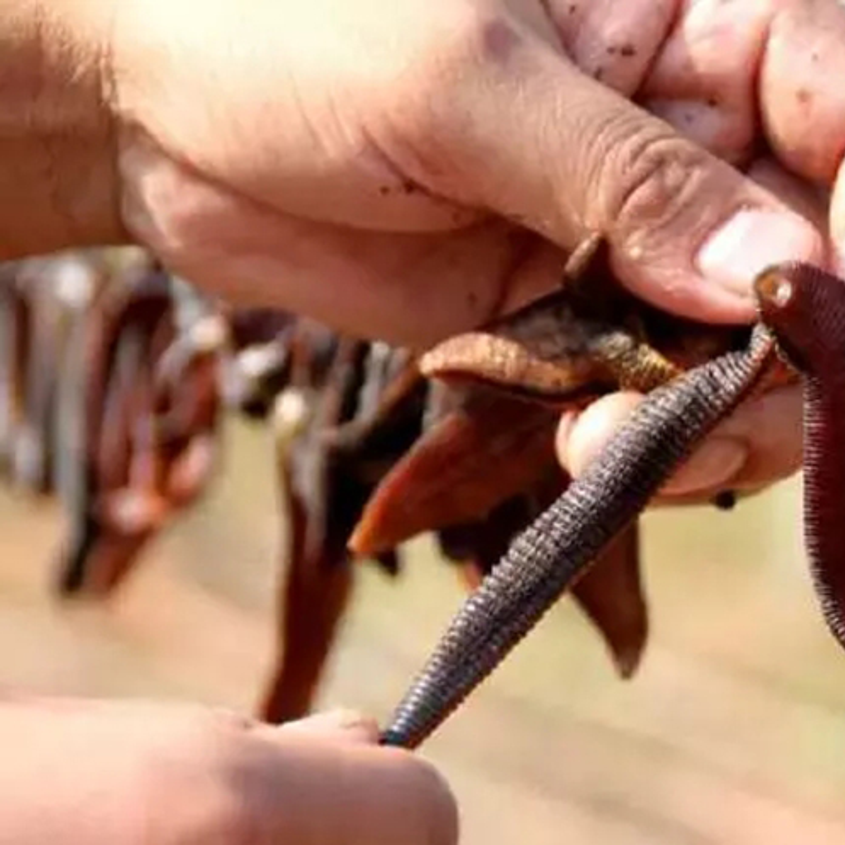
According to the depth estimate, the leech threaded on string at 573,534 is 56.4 centimeters from the camera.
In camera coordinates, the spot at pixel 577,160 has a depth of 64.2 centimeters.
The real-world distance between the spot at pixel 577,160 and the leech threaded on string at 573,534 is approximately 9.8 centimeters.
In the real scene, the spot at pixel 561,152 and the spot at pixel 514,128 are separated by 1.0 centimeters, point to point.
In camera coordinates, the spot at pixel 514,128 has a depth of 64.9 centimeters.
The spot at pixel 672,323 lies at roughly 63.7 centimeters from the camera.
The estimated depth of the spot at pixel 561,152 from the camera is 64.5 centimeters.
